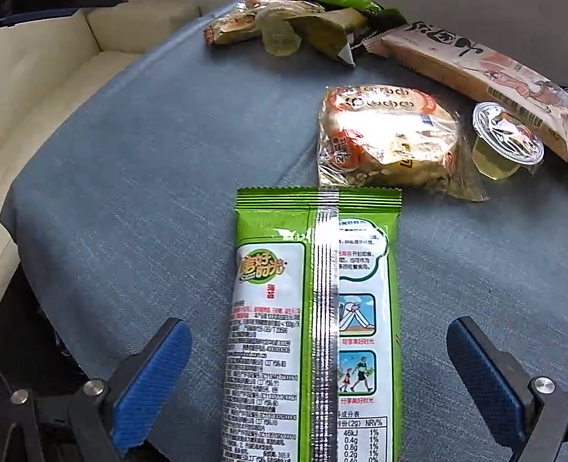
What is the true 3D distance from the spot at pixel 160,293 to the spot at pixel 299,358?
=> Around 7.6 centimeters.
Check which of the spot at pixel 135,209 and the spot at pixel 459,210 is farther from the camera.
=> That's the spot at pixel 135,209.
From the camera's viewpoint, is the spot at pixel 474,267 closer in than the spot at pixel 299,358?
=> No
depth of the spot at pixel 160,293
=> It's 14.0 centimeters away.
I want to know how far the spot at pixel 336,395 is from the camera.
=> The spot at pixel 336,395 sits about 9.6 centimeters away.
If I'm looking through this camera, how far away is the spot at pixel 371,264?
=> Approximately 12.0 centimeters.
